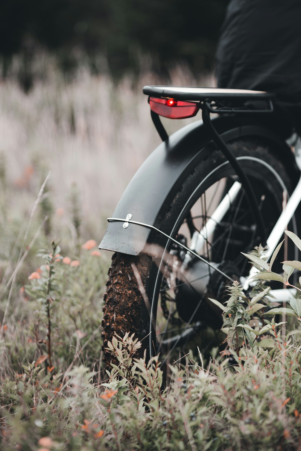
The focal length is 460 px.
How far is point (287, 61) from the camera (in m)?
1.176
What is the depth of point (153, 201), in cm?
94.8
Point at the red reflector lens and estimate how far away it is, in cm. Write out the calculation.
Position in the image: (173, 107)
Endpoints: (149, 104), (196, 111)
Apparent span = sqrt((196 - 149)**2 + (111 - 104)**2) = 48 px
Actual span ~ 10.0 cm
Distance from the camera = focal length * actual span / apparent span = 460 * 10.0 / 48 = 95.8 cm
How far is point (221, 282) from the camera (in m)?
1.077
